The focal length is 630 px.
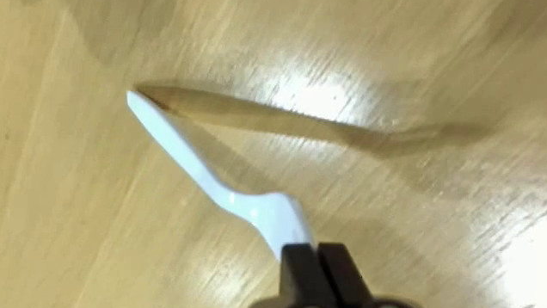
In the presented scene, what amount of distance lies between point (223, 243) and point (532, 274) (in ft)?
0.409

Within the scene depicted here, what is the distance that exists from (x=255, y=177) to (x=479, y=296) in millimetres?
94

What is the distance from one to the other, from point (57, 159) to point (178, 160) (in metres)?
0.101

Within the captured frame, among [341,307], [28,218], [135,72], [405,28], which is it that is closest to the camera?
[341,307]

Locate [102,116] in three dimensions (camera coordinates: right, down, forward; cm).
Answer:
(-8.2, -1.8, 29.9)

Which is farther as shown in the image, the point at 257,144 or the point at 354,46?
the point at 257,144

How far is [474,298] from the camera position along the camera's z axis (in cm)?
21.5

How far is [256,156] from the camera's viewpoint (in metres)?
0.252

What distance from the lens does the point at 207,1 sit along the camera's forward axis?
24.6 cm

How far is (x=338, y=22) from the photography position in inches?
8.57

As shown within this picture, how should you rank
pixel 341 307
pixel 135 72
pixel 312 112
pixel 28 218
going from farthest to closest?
1. pixel 28 218
2. pixel 135 72
3. pixel 312 112
4. pixel 341 307

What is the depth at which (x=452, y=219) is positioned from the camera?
21.3cm

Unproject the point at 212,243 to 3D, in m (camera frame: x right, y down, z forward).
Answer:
(-0.028, 0.040, 0.280)

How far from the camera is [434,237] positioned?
0.218m

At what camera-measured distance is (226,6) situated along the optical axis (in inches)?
9.49

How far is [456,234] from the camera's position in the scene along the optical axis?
0.213 metres

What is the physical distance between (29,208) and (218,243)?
0.477 feet

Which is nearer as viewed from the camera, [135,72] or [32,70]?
[135,72]

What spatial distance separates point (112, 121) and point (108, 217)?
0.053m

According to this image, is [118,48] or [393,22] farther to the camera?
[118,48]

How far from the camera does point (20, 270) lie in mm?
386

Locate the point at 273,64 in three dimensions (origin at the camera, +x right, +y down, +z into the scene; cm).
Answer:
(-0.1, -3.2, 23.6)
